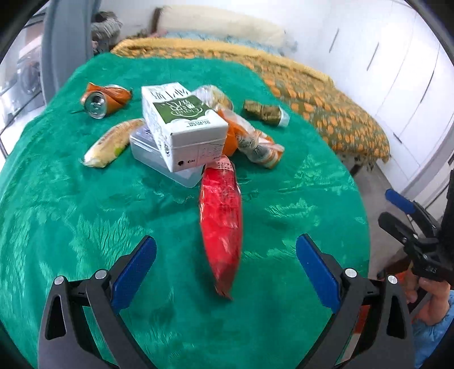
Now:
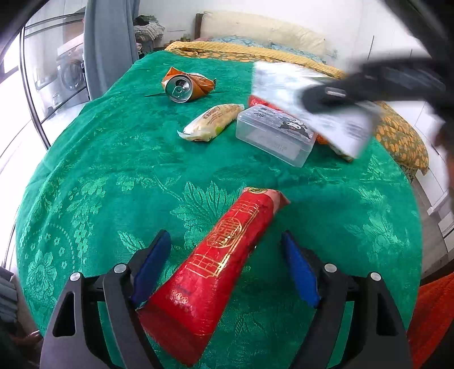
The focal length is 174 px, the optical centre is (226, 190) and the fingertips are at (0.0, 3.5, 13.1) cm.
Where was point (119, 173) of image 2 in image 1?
[38, 206]
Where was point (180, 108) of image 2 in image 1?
[96, 126]
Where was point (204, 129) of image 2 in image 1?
[97, 157]
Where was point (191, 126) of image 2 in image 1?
[89, 153]
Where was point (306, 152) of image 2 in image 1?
[197, 170]
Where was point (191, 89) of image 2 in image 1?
[106, 104]
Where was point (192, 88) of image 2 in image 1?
[107, 103]
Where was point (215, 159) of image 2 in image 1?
[107, 186]
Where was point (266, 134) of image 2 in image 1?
[152, 154]
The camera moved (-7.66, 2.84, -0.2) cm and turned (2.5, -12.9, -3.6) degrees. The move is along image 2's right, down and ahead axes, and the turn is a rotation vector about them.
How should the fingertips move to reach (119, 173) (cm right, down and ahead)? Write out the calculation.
In image 1: (38, 206)
Lens distortion: too large to triangulate
Depth by eye ≈ 15.1 cm
Right of the camera ≈ -10.8 cm
Down from the camera ≈ -1.6 cm
From the fingertips = (right, down, depth) - fingertips = (-10.8, -1.6, 15.1) - (0.0, 3.5, 13.1) = (-10.8, -5.1, 2.0) cm
Between the fingers? no
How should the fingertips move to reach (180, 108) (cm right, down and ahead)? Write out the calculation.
In image 1: (96, 126)
Lens distortion: too large to triangulate
Depth by eye ≈ 25.0 cm
Right of the camera ≈ -7.4 cm
Down from the camera ≈ -13.1 cm
From the fingertips = (right, down, depth) - fingertips = (-7.4, -13.1, 25.0) - (0.0, 3.5, 13.1) = (-7.4, -16.6, 11.9) cm
Between the fingers? no
